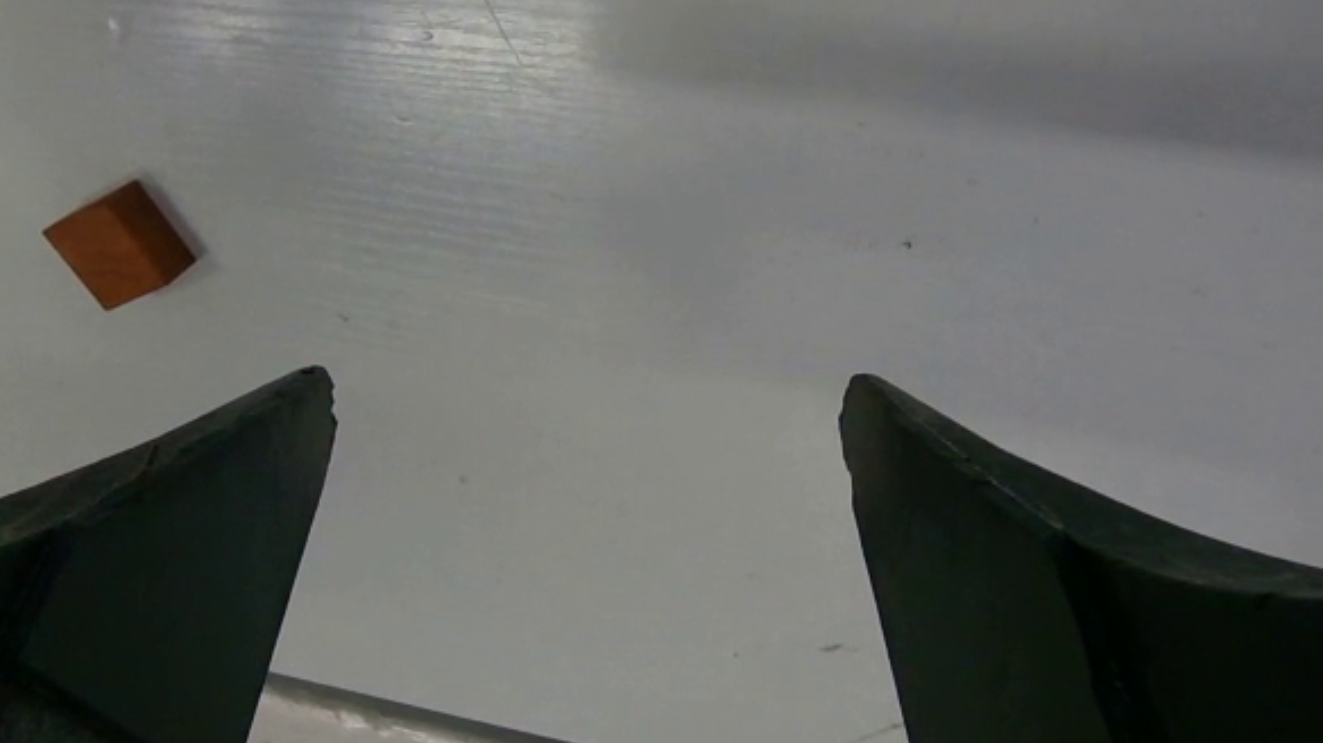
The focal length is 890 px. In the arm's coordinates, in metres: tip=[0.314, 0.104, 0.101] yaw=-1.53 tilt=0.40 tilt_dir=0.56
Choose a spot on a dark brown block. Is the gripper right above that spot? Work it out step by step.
Dark brown block: at (123, 250)
Spot straight below the gripper: (672, 178)
Gap right in the image ≈ -0.157 m
Gap up in the image ≈ -0.029 m
Image right, in the arm's axes = (cos(yaw), sin(yaw)) = (cos(-1.53), sin(-1.53)) = (0.041, -0.999)
Image up, in the arm's axes = (-sin(yaw), cos(yaw)) = (0.999, 0.041)
Move = gap right × image right + gap up × image up = -0.157 × (0.041, -0.999) + (-0.029) × (0.999, 0.041) = (-0.035, 0.156) m
Goal = tip + move = (0.314, 0.104) + (-0.035, 0.156) = (0.279, 0.260) m
Distance to move = √((-0.035)² + 0.156²) = 0.160 m
Lined up (within 0.02 m)? 0.160 ≥ 0.02, so no
